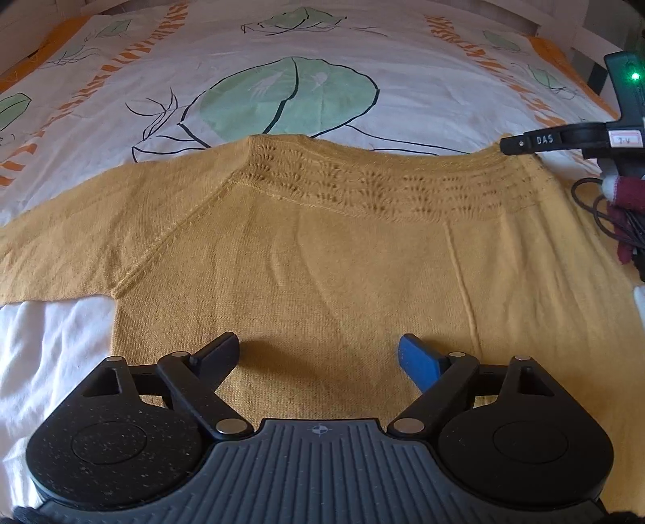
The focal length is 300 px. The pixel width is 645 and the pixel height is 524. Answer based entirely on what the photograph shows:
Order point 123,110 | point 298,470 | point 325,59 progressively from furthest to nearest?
point 325,59 > point 123,110 > point 298,470

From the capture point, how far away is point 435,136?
0.262 metres

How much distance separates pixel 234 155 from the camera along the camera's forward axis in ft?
0.773

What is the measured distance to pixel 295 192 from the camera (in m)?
0.203

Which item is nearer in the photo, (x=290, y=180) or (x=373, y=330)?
(x=373, y=330)

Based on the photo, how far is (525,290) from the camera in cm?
15.7

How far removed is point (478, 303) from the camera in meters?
0.156

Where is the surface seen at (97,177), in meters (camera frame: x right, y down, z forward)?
(-0.210, -0.087, 0.218)

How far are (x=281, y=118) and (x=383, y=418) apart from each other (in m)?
0.281

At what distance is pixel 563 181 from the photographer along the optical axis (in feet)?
0.734

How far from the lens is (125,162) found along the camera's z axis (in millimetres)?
236

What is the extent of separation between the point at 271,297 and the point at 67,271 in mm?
159

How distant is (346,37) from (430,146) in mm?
418

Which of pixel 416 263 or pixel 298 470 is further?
pixel 416 263

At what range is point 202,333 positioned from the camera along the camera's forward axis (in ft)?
0.493

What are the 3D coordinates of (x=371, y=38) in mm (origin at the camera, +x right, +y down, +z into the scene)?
(106, -468, 470)

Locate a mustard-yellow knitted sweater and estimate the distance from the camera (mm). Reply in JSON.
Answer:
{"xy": [322, 250], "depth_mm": 175}

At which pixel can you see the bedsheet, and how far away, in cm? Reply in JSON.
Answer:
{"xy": [281, 60], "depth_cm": 39.3}

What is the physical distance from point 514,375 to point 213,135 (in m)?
0.303
